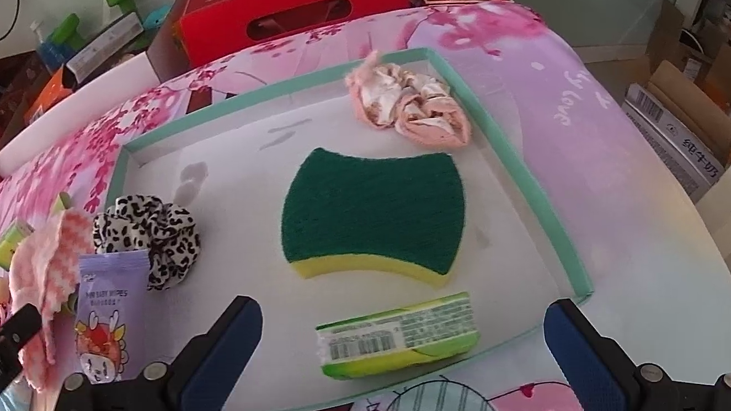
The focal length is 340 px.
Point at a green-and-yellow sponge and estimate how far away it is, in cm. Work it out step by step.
Pixel: (352, 212)
Edges: (283, 209), (464, 221)
Span in the image = √((464 − 283)² + (221 − 209)²) = 181 px
Actual span ≈ 9.8 cm
Distance from the camera = focal length × actual span ÷ span in the image = 340 × 9.8 ÷ 181 = 18.4 cm
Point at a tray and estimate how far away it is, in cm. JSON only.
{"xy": [518, 262], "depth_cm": 18.9}
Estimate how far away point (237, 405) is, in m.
0.147
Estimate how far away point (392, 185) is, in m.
0.187
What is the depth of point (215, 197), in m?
0.226
